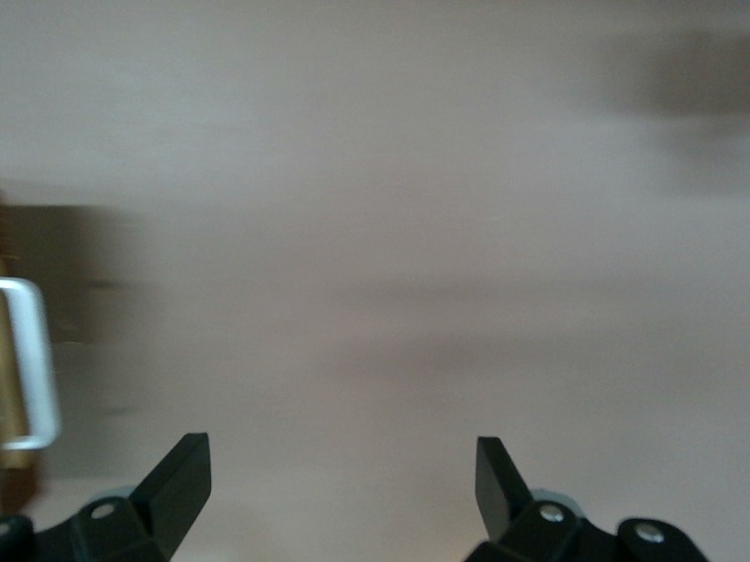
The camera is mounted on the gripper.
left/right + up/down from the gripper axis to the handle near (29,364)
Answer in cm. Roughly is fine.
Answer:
left: 33 cm; down: 5 cm
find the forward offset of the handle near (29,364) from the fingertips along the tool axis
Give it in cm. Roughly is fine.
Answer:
27 cm
